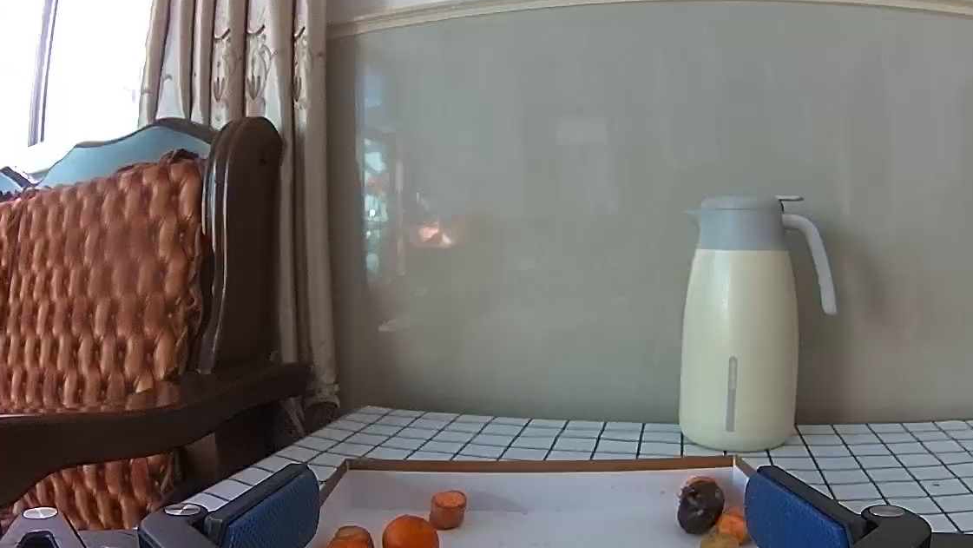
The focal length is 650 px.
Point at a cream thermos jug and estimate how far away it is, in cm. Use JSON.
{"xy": [739, 359], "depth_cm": 66.0}
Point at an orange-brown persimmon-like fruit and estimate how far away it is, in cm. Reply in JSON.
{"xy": [411, 543], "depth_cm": 41.7}
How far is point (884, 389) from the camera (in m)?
0.76
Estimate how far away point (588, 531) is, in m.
0.49
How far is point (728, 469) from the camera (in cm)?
52.8
